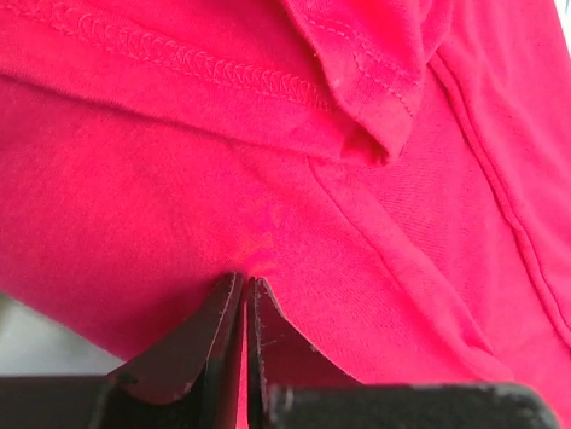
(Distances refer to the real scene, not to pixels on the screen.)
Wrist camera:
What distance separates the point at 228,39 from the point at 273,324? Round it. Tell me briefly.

About 9 cm.

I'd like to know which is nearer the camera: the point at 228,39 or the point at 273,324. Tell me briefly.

Going with the point at 273,324.

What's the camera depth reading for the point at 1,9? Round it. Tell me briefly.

Around 11 cm.

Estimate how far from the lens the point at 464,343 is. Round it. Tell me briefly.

Estimated at 21 cm.

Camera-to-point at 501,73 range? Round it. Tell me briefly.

About 22 cm.

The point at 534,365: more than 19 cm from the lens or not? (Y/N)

Y

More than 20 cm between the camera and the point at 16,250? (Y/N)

N

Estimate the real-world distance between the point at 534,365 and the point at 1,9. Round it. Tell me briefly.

Just about 31 cm.

